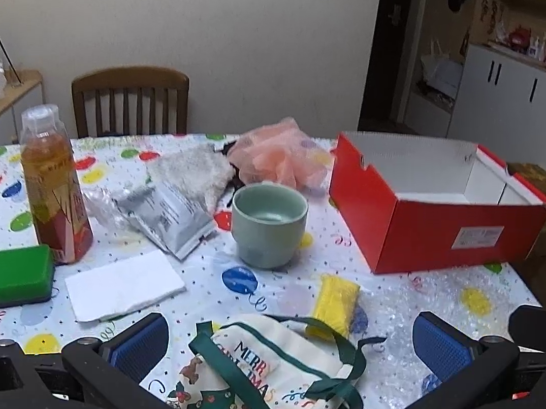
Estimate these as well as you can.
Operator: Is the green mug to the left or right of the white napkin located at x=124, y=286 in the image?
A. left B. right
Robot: B
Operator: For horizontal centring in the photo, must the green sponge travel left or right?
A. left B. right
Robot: B
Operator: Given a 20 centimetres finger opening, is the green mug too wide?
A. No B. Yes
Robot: A
